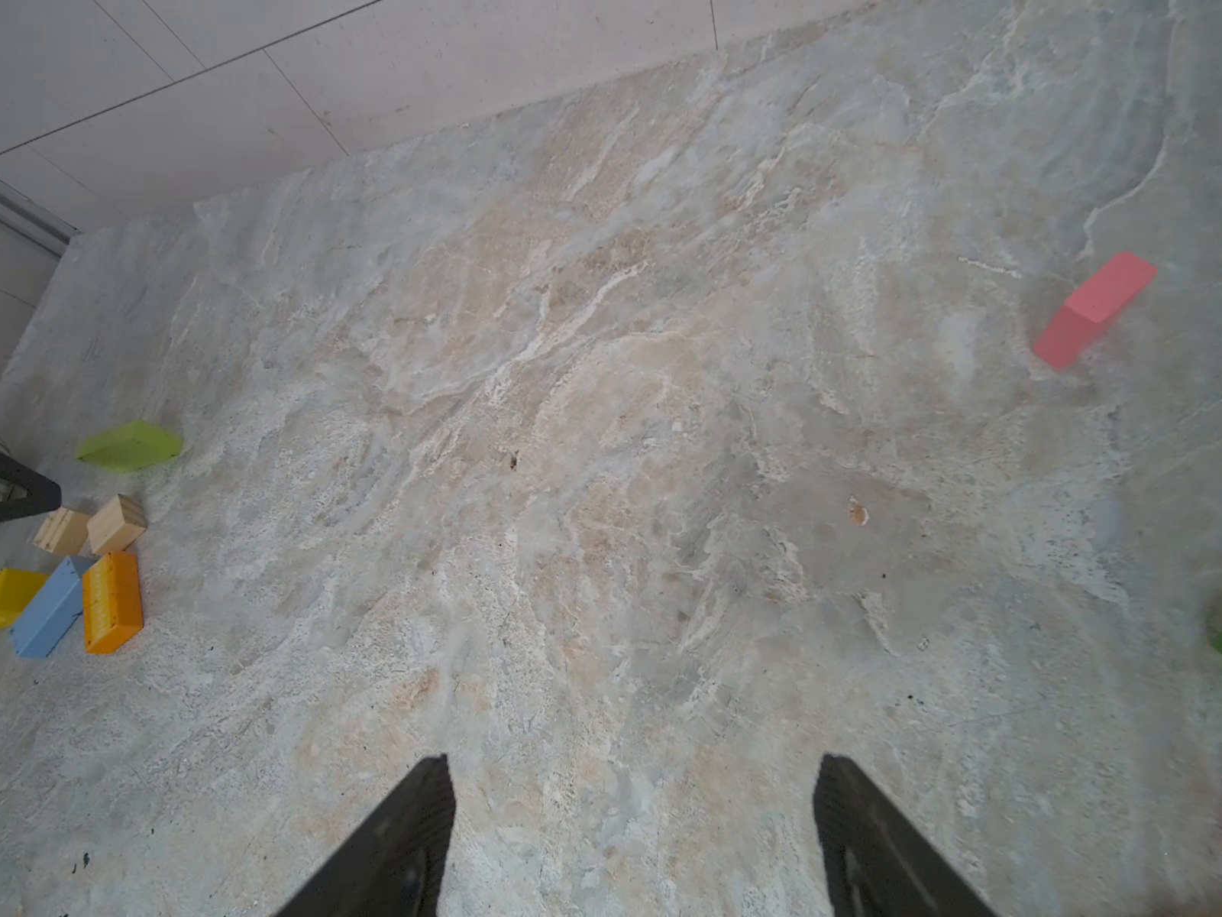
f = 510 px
Measured along its longest side, the orange block @ 109,584 is about 0.062m.
To grasp the orange block @ 109,584, the gripper must open about 0.037m.
From where the picture was taken, the pink block @ 1092,307 is about 0.192m away.
From the lens, the green block @ 134,444 is about 0.361m away.
The distance from the pink block @ 1092,307 to the blue block @ 53,609 is 0.603m.
